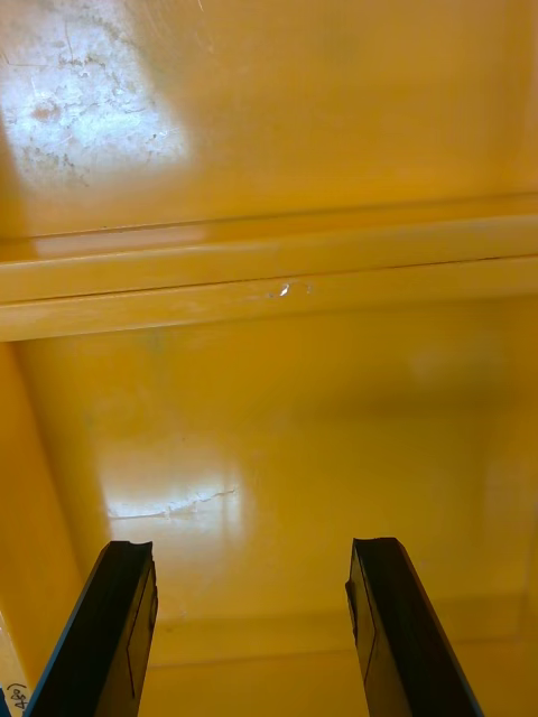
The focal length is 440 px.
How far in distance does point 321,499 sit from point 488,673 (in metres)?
0.175

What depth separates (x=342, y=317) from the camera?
23.7cm

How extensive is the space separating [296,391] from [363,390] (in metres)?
0.038

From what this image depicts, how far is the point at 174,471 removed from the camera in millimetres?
267

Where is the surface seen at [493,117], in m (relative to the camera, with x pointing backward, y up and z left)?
(-0.206, 0.109, -0.111)

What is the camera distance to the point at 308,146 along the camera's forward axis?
21.0cm

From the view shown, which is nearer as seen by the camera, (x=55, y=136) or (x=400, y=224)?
(x=400, y=224)

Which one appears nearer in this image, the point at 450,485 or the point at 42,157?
the point at 42,157

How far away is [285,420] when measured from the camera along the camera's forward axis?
0.839 feet

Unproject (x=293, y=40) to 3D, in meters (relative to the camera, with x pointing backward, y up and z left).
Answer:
(-0.196, 0.138, -0.016)

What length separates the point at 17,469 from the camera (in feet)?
0.771

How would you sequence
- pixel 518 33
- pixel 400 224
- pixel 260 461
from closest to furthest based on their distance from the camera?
pixel 400 224 → pixel 518 33 → pixel 260 461

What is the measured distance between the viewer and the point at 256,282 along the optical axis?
165mm

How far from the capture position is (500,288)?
16.6 centimetres

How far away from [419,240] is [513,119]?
0.339 feet

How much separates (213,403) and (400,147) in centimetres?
16.5

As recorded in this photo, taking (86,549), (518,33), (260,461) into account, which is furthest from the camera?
(86,549)

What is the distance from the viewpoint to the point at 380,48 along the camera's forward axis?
0.646 ft

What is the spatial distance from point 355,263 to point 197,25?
13.2 cm

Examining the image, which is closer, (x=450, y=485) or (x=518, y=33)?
(x=518, y=33)

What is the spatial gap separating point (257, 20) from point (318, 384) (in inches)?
7.02

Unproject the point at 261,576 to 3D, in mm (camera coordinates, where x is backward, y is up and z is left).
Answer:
(-293, -153, -2)

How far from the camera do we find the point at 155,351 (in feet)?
0.796
